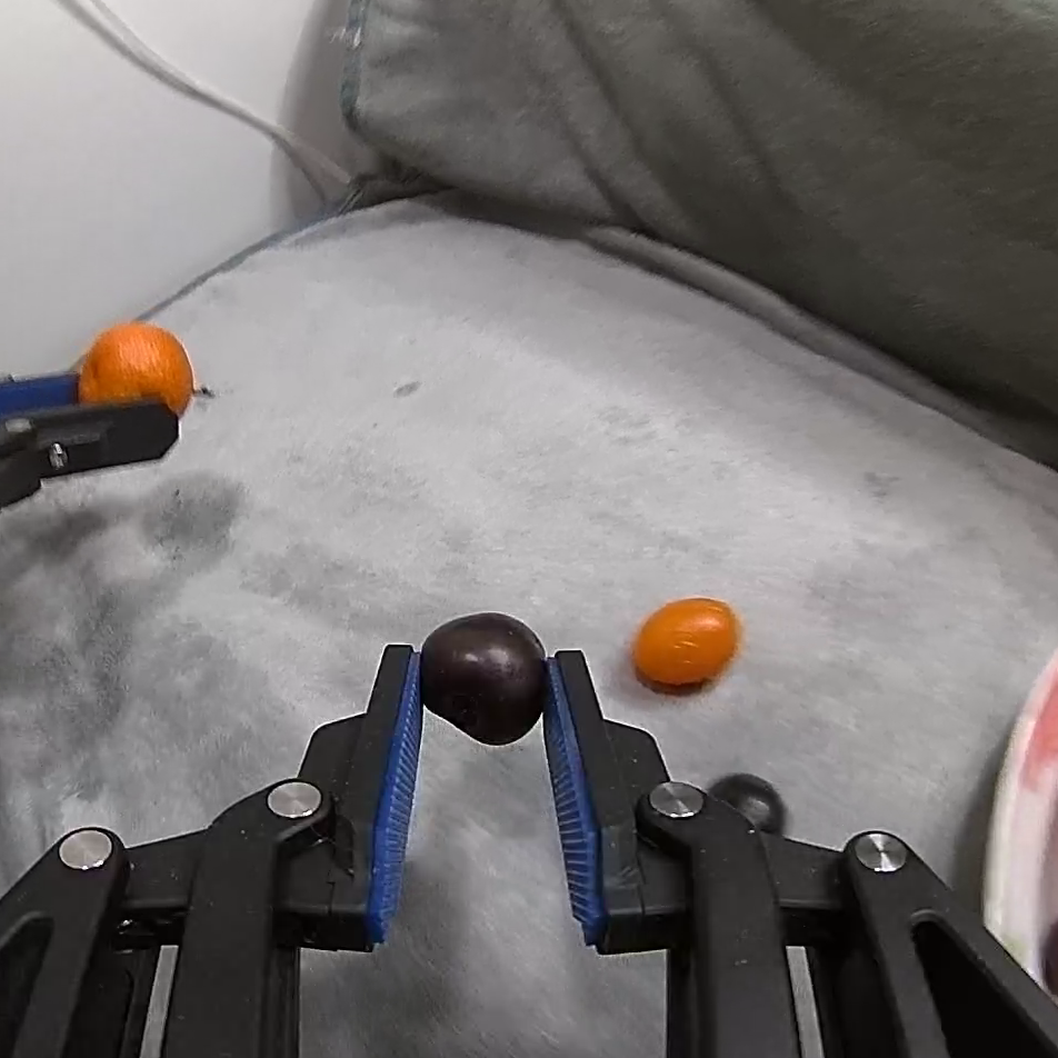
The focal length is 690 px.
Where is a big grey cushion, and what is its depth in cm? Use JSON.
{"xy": [860, 73], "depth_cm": 18.1}
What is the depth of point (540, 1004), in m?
0.12
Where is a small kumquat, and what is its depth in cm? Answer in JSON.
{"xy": [685, 642], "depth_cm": 16.8}
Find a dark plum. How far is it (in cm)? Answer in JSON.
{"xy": [482, 676], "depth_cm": 11.6}
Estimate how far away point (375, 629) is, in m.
0.20
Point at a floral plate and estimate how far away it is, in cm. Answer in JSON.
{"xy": [1038, 740], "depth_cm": 11.9}
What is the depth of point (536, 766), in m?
0.17
